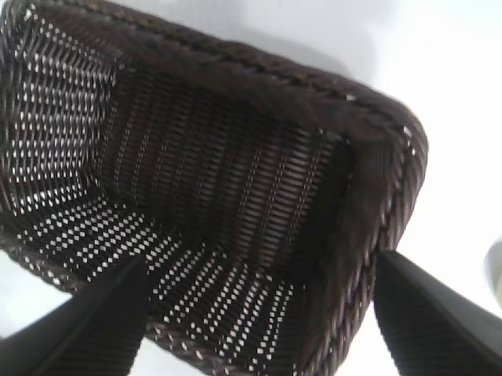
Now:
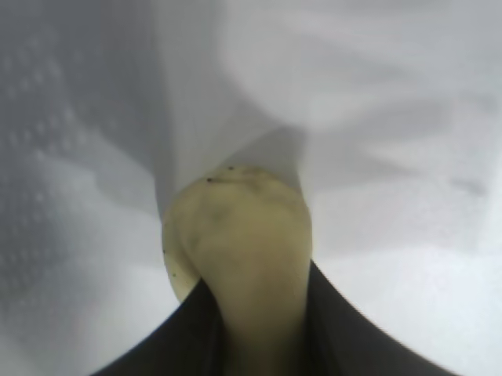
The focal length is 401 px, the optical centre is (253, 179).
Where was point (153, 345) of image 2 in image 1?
on the gripper
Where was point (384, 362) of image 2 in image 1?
on the gripper
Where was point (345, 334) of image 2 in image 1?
on the gripper
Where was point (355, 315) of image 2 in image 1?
on the gripper
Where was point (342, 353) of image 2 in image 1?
on the gripper
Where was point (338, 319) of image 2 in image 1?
on the gripper
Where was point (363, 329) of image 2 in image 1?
on the gripper
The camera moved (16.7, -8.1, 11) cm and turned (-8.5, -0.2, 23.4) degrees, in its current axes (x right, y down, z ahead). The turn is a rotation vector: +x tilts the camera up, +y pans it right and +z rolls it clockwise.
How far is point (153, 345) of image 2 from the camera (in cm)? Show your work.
In image 1: it moves with the camera, so can't triangulate
Depth ≈ 7.3 cm
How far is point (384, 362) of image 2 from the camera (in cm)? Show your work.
In image 1: it moves with the camera, so can't triangulate
Depth ≈ 6.6 cm
